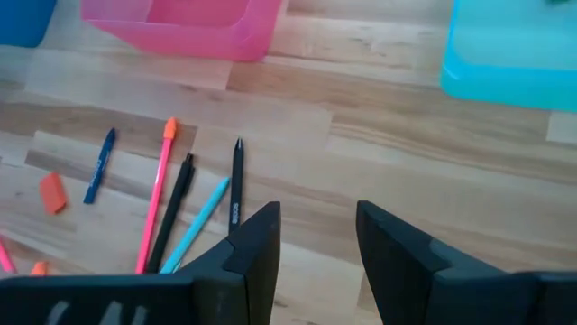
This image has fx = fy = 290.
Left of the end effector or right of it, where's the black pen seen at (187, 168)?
left
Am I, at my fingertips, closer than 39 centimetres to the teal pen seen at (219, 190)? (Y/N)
Y
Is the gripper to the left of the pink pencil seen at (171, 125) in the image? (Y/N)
N
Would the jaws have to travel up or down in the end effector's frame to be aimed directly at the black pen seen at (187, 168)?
down
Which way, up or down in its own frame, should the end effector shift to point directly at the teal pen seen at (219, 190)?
down
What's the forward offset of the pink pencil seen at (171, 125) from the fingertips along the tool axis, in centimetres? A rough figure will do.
21 centimetres
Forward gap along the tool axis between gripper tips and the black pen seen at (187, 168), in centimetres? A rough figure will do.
18 centimetres
